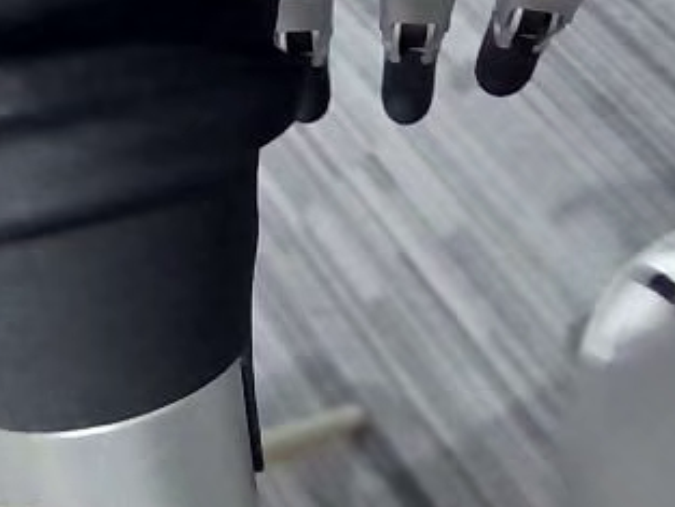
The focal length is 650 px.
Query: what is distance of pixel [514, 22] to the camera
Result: 164 millimeters from the camera.
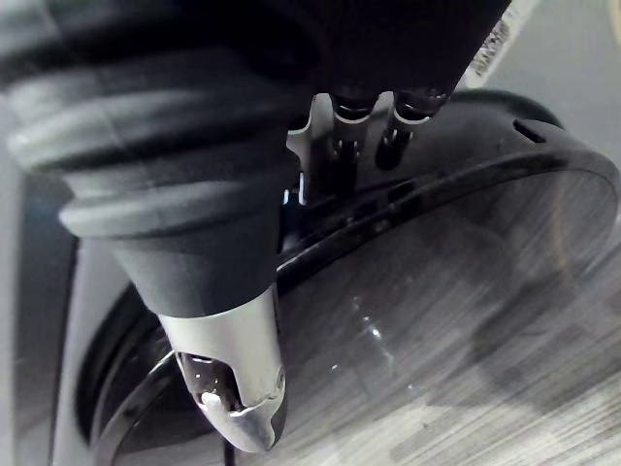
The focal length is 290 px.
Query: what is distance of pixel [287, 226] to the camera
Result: 107 millimeters from the camera.
